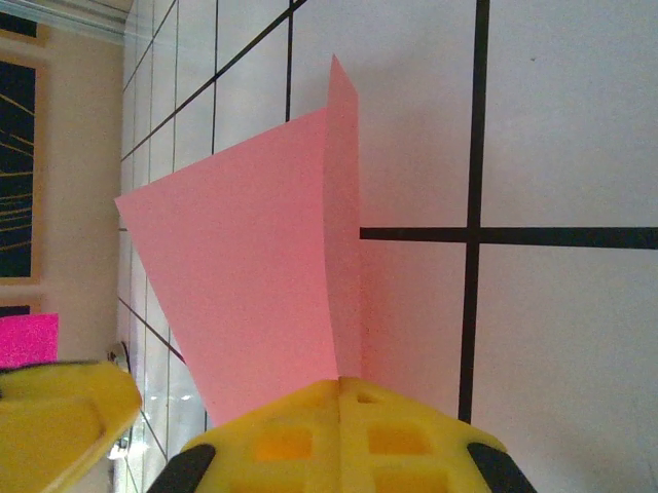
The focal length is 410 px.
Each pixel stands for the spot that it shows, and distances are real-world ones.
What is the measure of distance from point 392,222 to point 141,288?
1.330 feet

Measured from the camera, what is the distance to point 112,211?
64.8 centimetres

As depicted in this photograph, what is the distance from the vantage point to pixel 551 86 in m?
0.087

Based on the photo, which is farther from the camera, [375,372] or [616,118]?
[375,372]

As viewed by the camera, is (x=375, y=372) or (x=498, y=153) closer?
(x=498, y=153)

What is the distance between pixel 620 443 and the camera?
0.248 feet

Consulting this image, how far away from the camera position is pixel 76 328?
63.3 centimetres

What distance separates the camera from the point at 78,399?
144mm

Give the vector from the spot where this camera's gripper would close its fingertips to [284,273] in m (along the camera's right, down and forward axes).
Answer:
(-0.014, -0.028, 0.019)

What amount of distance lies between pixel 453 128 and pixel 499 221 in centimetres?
2.9

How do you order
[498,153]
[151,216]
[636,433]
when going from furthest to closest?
[151,216]
[498,153]
[636,433]

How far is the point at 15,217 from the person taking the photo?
58.6 centimetres

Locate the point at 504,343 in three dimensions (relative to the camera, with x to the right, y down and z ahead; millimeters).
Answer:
(41, 22, 95)

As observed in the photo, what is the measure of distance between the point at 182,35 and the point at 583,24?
330 mm

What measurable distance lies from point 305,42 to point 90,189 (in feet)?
1.928

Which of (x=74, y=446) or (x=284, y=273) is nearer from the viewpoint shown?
(x=284, y=273)

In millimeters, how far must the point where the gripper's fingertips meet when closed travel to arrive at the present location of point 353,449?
32

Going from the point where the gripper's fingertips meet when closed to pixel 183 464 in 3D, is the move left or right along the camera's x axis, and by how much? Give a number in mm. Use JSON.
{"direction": "left", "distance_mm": 23}

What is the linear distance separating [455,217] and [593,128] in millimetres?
36

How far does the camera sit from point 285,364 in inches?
4.59

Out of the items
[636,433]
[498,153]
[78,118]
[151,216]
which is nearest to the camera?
[636,433]

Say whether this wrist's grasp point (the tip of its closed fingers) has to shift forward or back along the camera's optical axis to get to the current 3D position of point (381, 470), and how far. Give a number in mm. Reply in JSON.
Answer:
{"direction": "back", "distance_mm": 36}

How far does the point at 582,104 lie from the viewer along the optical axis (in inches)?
3.21

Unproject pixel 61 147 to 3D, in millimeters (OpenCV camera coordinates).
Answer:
(-406, -157, 610)

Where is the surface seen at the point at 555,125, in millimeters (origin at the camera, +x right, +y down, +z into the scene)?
(49, -27, 86)

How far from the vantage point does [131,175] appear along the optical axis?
524 millimetres

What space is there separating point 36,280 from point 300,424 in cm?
68.7
